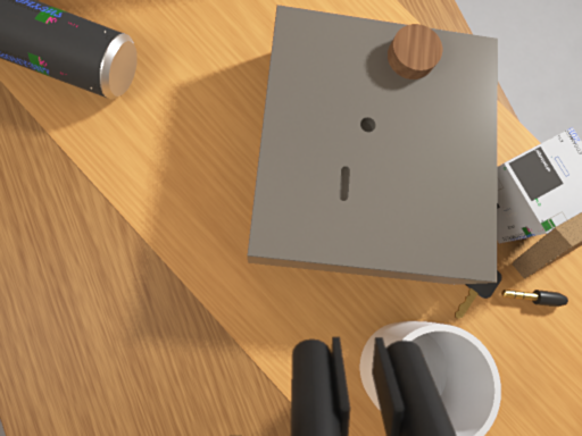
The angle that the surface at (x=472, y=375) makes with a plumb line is 1 degree.
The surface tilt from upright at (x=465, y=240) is 90 degrees.
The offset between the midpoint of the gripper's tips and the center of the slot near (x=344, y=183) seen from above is 4 in.
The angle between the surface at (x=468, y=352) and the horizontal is 89 degrees.
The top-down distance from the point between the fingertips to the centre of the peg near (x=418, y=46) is 9 in.
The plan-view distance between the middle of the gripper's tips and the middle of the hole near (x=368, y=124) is 6 in.
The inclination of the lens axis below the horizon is 78 degrees.
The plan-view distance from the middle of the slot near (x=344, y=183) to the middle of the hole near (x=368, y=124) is 2 in.
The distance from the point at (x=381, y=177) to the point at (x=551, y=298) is 7 in.
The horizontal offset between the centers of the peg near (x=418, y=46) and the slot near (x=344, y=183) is 5 in.
